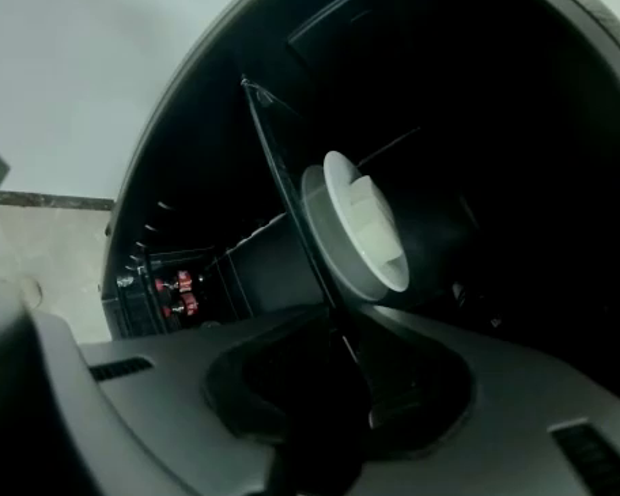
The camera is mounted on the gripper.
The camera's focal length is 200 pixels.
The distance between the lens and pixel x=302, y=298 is 454 millimeters.
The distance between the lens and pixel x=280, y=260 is 473 millimeters.
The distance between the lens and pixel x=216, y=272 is 584 millimeters.
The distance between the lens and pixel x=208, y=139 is 183 millimeters.
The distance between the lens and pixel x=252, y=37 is 97 millimeters.
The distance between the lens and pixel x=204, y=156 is 204 millimeters.
